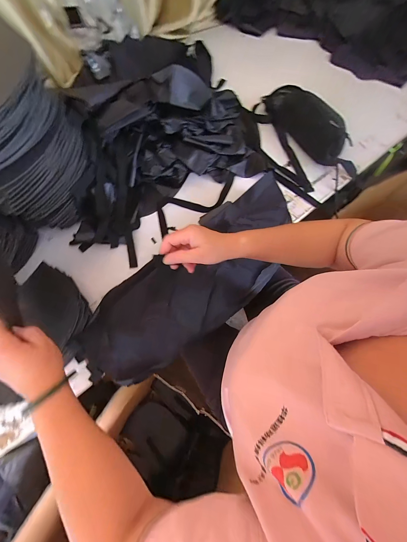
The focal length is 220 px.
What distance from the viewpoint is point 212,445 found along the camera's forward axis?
0.968 metres

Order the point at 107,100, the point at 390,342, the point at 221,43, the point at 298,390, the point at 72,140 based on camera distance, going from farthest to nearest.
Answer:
the point at 221,43
the point at 107,100
the point at 72,140
the point at 298,390
the point at 390,342

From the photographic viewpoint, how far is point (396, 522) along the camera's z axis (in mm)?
111

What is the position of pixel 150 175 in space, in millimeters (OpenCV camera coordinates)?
(-140, -254, 586)

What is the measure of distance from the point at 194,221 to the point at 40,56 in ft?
2.261

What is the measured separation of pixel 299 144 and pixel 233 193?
248 millimetres

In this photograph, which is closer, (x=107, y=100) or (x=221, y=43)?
(x=107, y=100)

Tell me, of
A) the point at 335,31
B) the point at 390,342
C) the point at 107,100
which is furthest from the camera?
the point at 335,31

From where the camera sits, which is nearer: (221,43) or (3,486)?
(3,486)

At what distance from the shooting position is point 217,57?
96.2 centimetres

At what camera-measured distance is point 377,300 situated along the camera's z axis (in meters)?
0.222

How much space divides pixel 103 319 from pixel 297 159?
675 millimetres

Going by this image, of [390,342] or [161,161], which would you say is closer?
[390,342]

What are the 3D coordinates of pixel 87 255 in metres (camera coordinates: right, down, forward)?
(-0.296, -0.040, 0.558)

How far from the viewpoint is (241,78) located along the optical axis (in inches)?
40.69

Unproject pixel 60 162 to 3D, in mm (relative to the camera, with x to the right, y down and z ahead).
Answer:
(-304, -230, 467)

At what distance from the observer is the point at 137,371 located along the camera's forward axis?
471mm

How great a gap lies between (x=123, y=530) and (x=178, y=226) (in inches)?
20.71

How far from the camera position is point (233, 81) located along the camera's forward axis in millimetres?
1051

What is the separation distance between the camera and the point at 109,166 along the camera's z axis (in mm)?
552

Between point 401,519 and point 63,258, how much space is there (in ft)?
2.118

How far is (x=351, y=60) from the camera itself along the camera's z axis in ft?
2.479

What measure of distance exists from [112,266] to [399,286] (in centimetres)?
53.8
